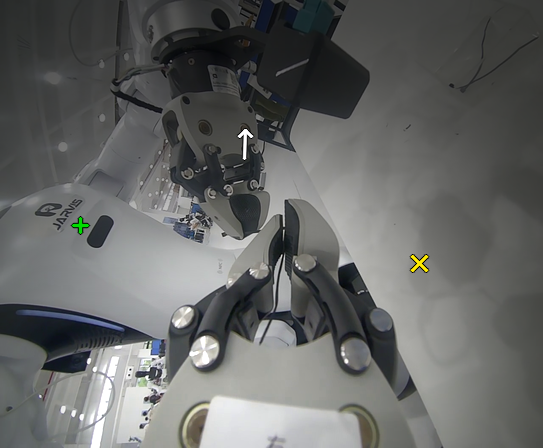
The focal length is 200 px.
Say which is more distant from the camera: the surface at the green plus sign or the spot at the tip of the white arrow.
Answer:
the surface at the green plus sign
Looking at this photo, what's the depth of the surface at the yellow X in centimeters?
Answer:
23.9 cm
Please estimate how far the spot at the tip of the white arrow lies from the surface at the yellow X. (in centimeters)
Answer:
24.8 cm
